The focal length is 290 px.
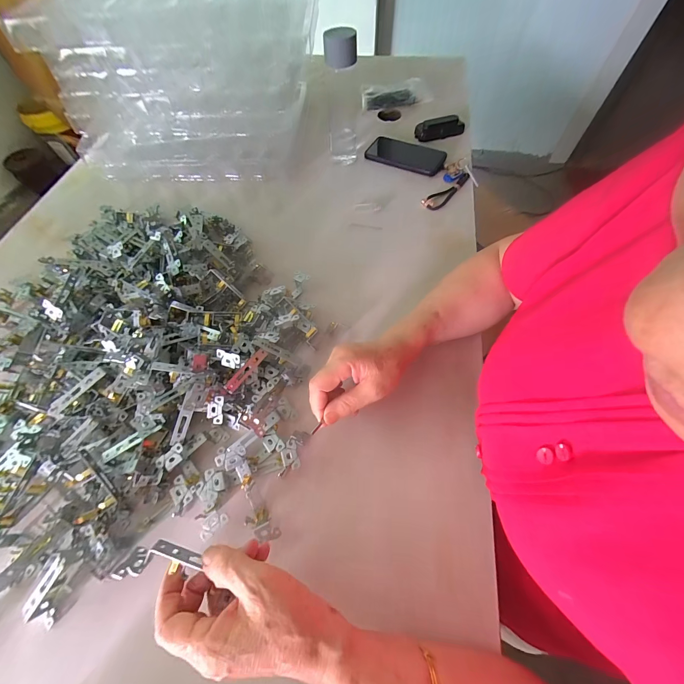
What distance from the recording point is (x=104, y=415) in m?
0.35

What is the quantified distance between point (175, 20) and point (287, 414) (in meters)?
0.63

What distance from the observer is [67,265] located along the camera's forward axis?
0.49 meters

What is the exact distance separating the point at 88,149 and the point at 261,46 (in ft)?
1.35

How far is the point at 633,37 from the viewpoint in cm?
138.8

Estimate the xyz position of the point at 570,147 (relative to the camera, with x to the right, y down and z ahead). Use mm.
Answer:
(1456, -1239, 1868)

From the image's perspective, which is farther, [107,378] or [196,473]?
[107,378]

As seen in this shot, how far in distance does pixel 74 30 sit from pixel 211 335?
49.1 cm

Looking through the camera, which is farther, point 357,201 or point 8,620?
point 357,201

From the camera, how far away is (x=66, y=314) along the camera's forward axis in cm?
41.3

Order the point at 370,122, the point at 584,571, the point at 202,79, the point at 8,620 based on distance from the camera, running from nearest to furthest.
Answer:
the point at 584,571, the point at 8,620, the point at 202,79, the point at 370,122

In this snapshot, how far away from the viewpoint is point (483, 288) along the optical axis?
0.39 metres

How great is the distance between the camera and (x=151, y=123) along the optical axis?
565 millimetres

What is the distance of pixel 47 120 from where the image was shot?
1.80m

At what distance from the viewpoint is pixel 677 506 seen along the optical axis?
154 millimetres

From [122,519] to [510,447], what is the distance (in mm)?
423

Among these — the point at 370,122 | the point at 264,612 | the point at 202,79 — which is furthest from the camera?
the point at 370,122

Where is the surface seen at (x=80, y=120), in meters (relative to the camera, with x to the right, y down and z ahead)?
(-0.505, -0.428, 0.562)

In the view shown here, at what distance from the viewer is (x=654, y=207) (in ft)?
0.65

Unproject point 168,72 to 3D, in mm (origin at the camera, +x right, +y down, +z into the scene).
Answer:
(-295, -458, 495)

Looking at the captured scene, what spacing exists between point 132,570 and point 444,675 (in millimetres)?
266

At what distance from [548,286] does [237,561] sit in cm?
36.1

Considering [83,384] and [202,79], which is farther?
[202,79]
